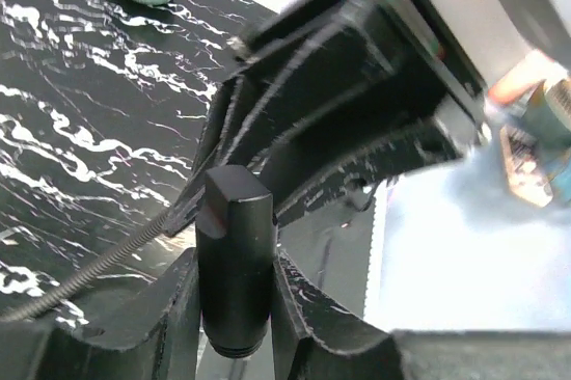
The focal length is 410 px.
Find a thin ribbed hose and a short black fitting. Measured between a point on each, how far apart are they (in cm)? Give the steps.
Thin ribbed hose: at (104, 265), depth ≈ 37.4 cm
Short black fitting: at (237, 249), depth ≈ 11.6 cm
Difference across the image ≈ 13.2 cm
Depth difference = 37.4 - 11.6 = 25.8 cm
Distance = √(difference across the image² + depth difference²) = √(13.2² + 25.8²) = 29.0 cm
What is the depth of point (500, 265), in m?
0.56
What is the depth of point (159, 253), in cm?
40.6
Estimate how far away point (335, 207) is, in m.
0.51
